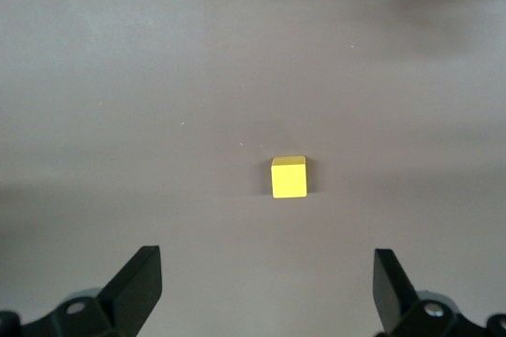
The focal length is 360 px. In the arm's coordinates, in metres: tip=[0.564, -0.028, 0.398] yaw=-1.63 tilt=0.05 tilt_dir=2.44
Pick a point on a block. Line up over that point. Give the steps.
Block: pixel (288, 177)
Where the gripper would land: (292, 125)
Error right in the picture ≈ -0.005 m
Error up in the picture ≈ -0.065 m
Picture right, in the arm's axes = (cos(yaw), sin(yaw)) = (cos(-1.63), sin(-1.63)) = (-0.059, -0.998)
Picture up, in the arm's axes = (-sin(yaw), cos(yaw)) = (0.998, -0.059)
Move = error right · picture right + error up · picture up = -0.005 · (-0.059, -0.998) + (-0.065) · (0.998, -0.059) = (-0.065, 0.009) m
Goal = tip + move = (0.564, -0.028) + (-0.065, 0.009) = (0.499, -0.019) m
Distance to move = √((-0.065)² + 0.009²) = 0.066 m
Lined up before moving (within 0.02 m)? 0.066 ≥ 0.02, so no
